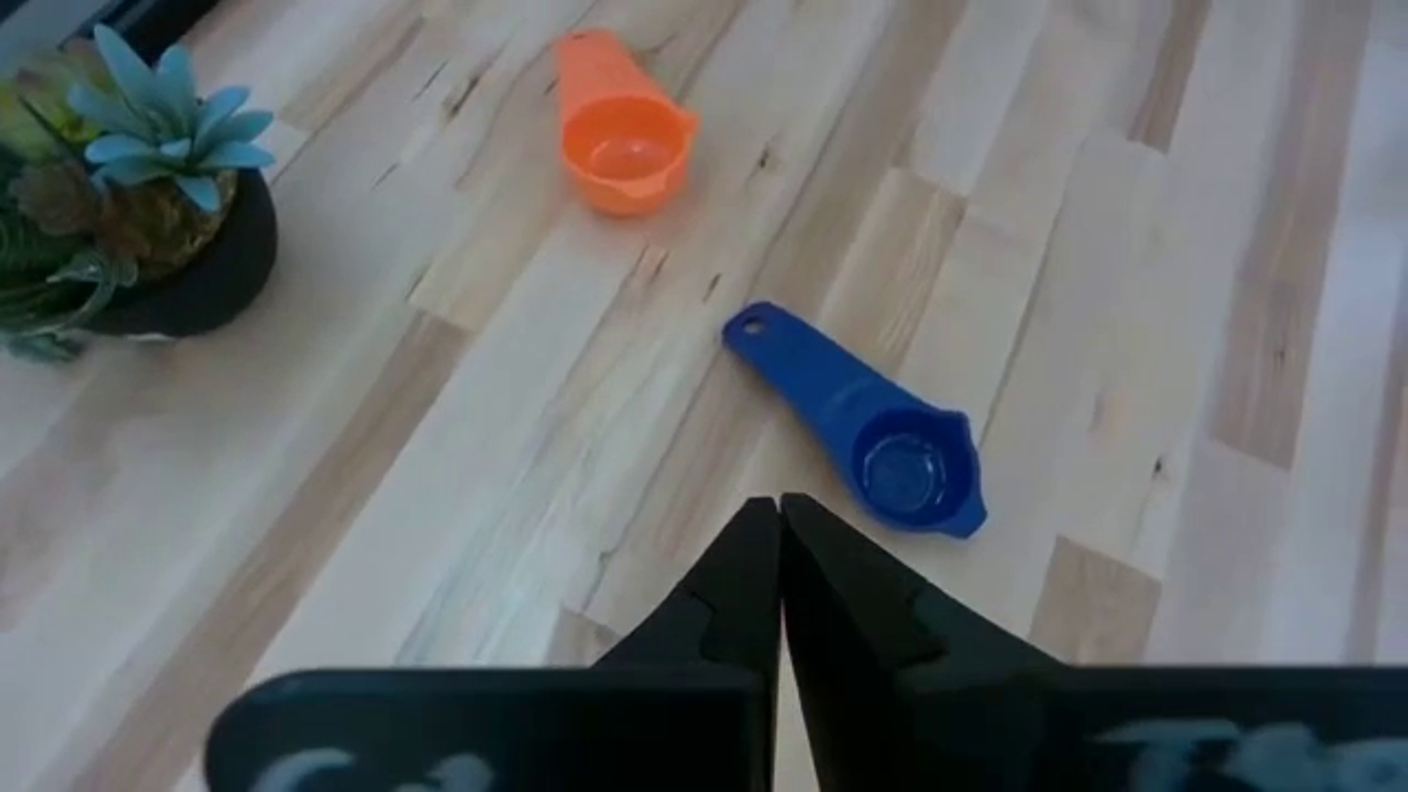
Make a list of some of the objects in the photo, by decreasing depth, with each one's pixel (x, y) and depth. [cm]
1. orange measuring scoop: [625, 144]; 34.6 cm
2. blue measuring scoop: [911, 463]; 29.9 cm
3. potted succulent plant: [135, 203]; 24.0 cm

